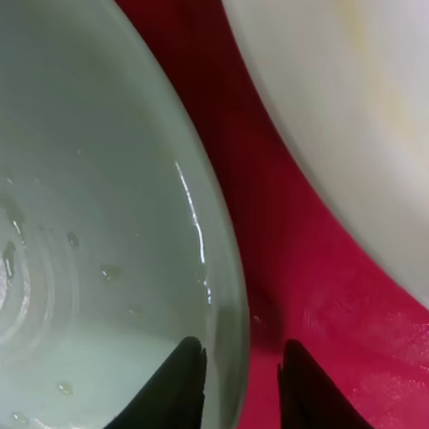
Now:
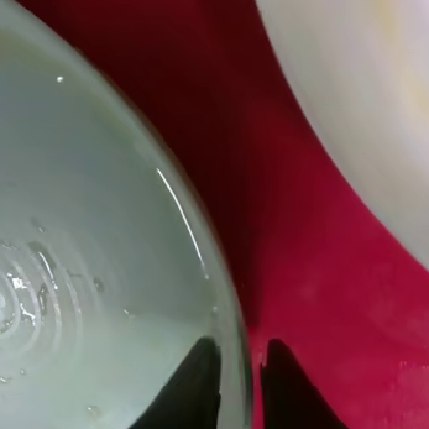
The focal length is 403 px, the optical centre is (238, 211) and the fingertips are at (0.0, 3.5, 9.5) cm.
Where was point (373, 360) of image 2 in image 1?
[337, 366]
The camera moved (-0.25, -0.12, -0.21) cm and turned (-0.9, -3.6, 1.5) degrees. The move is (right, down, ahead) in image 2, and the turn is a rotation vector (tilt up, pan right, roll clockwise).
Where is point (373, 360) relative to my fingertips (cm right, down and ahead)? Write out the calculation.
Match in image 1: (337, 366)
Lens distortion: small
With the camera's turn undone = (337, 366) rotated by (0.9, 3.6, -1.5) degrees = (368, 358)
Shift in x = 368 - 373 = -5 px, too small to triangulate
Depth: about 10.2 cm
Right of the camera = (x - centre x) * depth / focal length = (373 - 238) * 10.2 / 403 = 3.4 cm
Down from the camera = (y - centre y) * depth / focal length = (360 - 211) * 10.2 / 403 = 3.8 cm
Offset = (right, down, depth) - fingertips = (3.4, 3.8, 10.2) - (0.0, 3.5, 9.5) = (3.4, 0.3, 0.7) cm
Between the fingers? maybe
